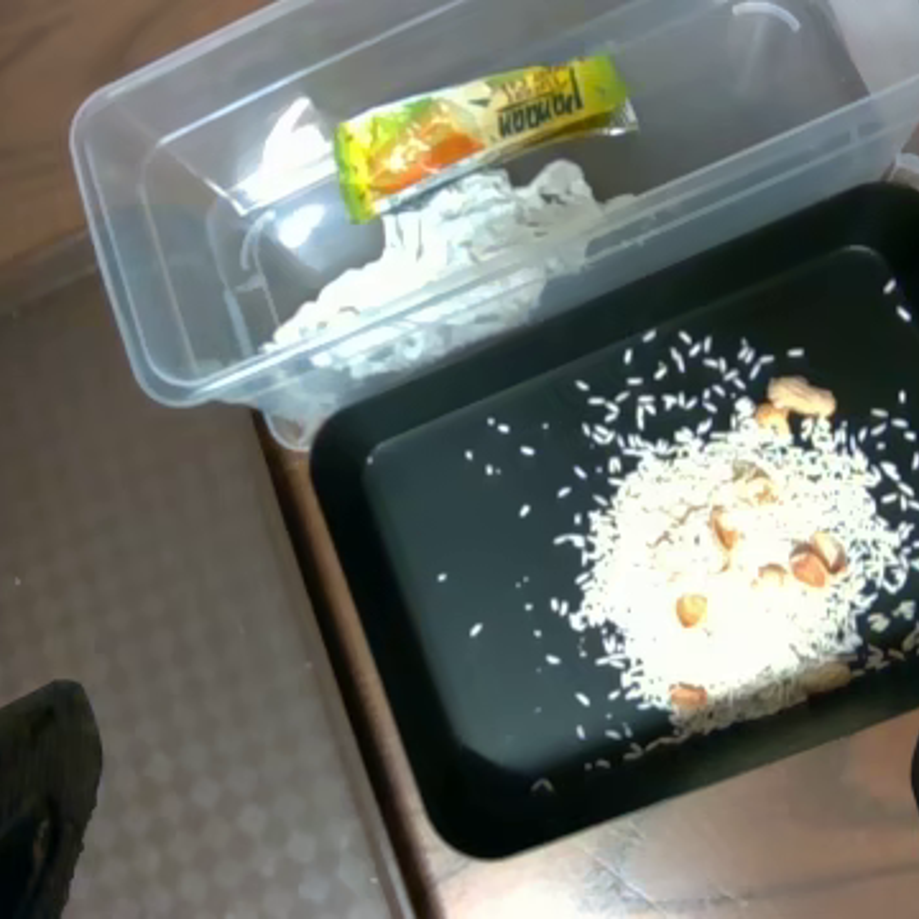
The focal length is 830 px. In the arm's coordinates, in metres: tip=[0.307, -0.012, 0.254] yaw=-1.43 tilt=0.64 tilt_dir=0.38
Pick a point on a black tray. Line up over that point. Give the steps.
Black tray: pixel (427, 690)
Spot straight below the gripper: (606, 654)
Gap right in the image ≈ -0.076 m
Gap up in the image ≈ -0.016 m
Image right, in the arm's axes = (cos(yaw), sin(yaw)) = (cos(-1.43), sin(-1.43)) = (0.140, -0.990)
Image up, in the arm's axes = (-sin(yaw), cos(yaw)) = (0.990, 0.140)
Move = gap right × image right + gap up × image up = -0.076 × (0.140, -0.990) + (-0.016) × (0.990, 0.140) = (-0.026, 0.073) m
Target = tip + move = (0.307, -0.012) + (-0.026, 0.073) = (0.281, 0.061) m
Distance to move = √((-0.026)² + 0.073²) = 0.077 m
Already lined up (within 0.02 m)? 0.077 ≥ 0.02, so no
